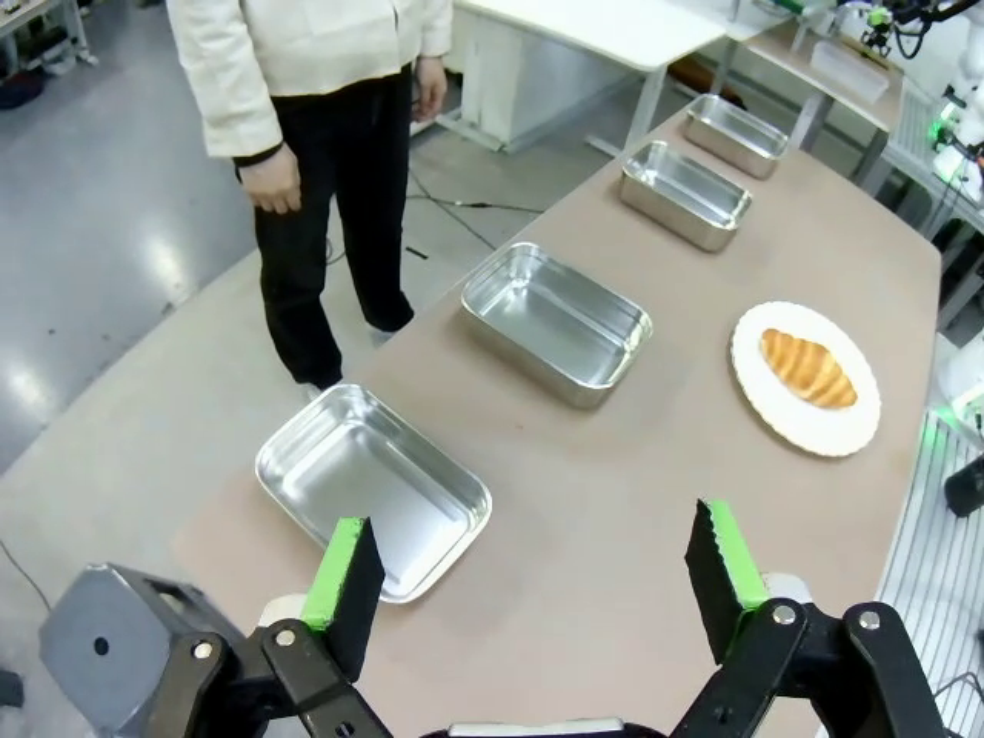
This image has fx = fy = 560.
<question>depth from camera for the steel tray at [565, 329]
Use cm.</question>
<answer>61.1cm</answer>
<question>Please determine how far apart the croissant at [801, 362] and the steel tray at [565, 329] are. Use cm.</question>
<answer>28.9cm</answer>
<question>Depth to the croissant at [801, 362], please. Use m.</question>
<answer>0.591m</answer>
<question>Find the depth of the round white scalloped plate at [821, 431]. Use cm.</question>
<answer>56.8cm</answer>
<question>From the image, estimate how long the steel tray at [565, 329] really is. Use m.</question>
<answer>0.187m</answer>
